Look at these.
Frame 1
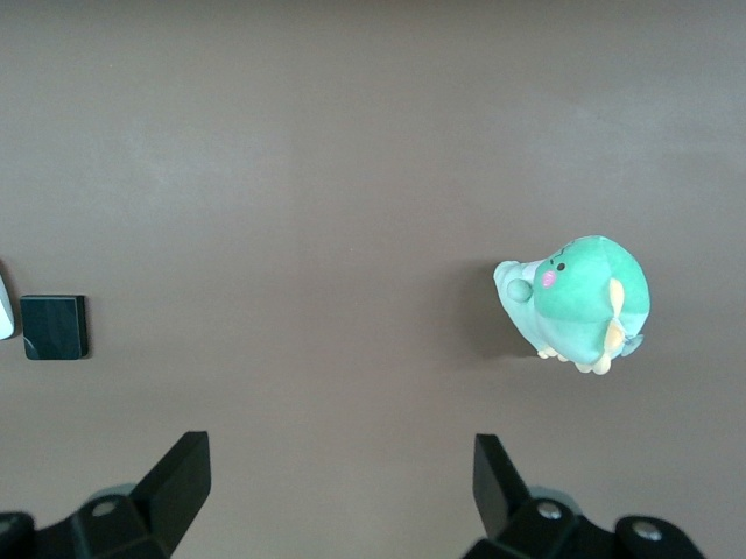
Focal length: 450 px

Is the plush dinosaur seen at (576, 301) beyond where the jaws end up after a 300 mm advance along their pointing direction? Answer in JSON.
{"value": false}
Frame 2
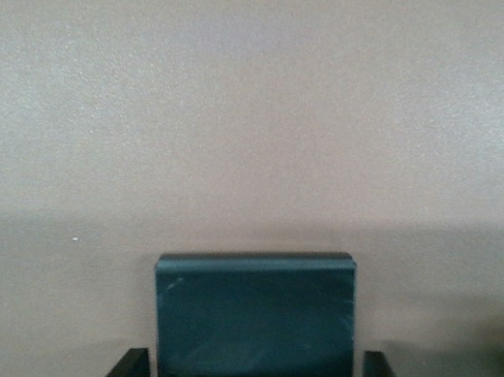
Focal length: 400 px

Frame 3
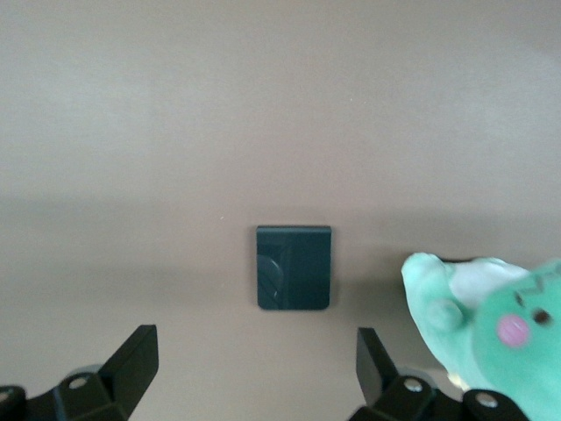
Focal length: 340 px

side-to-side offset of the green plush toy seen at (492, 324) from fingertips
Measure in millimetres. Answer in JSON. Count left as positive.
{"left_mm": -140}
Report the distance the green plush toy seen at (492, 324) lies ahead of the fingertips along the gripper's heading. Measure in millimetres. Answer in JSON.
{"value_mm": 40}
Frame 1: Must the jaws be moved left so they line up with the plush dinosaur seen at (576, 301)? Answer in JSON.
{"value": false}
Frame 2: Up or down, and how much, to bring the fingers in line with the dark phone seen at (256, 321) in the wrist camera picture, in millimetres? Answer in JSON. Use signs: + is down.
{"down_mm": -28}
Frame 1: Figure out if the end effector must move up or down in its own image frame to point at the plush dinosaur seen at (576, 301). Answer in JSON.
{"value": "up"}
